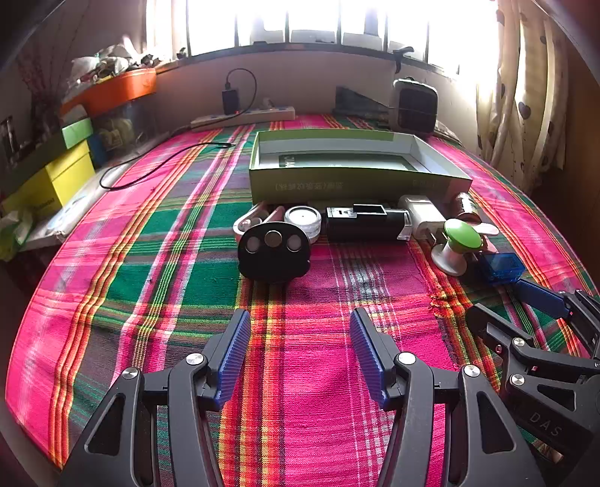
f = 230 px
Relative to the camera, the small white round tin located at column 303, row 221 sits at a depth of 16.3 cm.
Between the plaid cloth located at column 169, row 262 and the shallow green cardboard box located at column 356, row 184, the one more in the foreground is the plaid cloth.
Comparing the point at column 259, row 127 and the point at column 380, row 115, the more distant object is the point at column 380, row 115.
